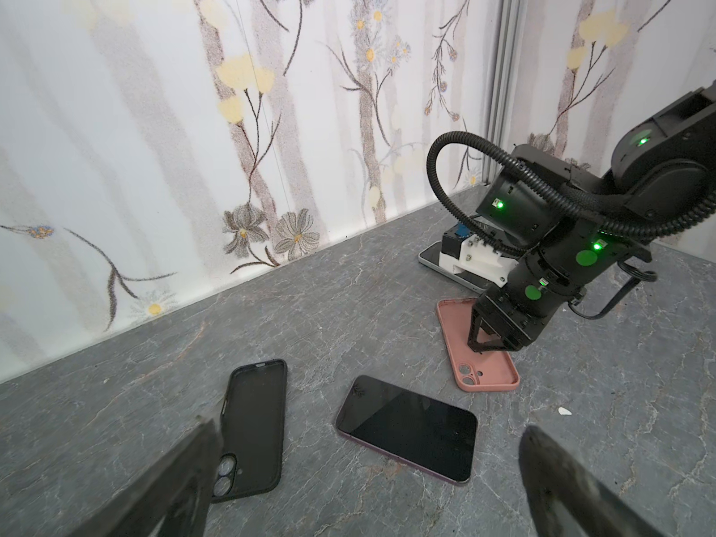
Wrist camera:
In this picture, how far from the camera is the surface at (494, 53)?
73.2 centimeters.
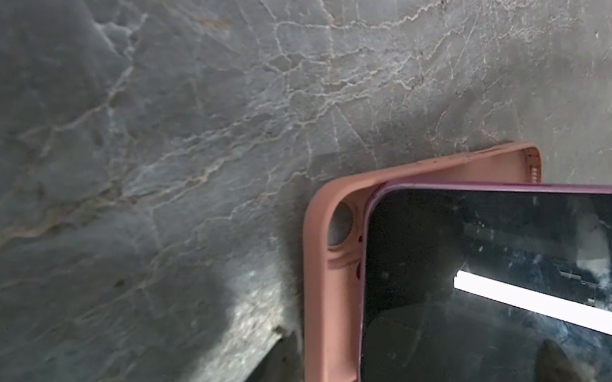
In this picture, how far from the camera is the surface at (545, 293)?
12.1 centimeters.
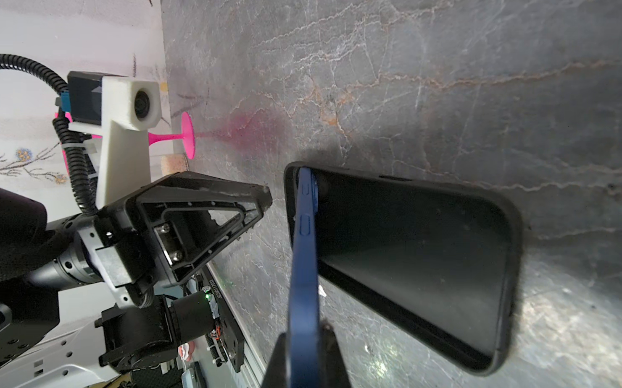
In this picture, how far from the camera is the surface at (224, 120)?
33.0 centimeters.
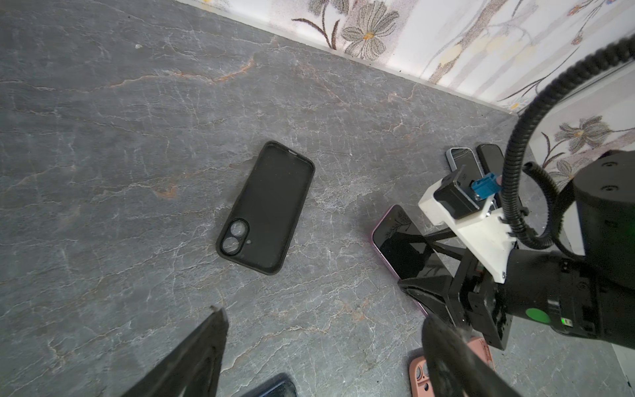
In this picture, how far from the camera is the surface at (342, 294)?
27.5 centimeters.
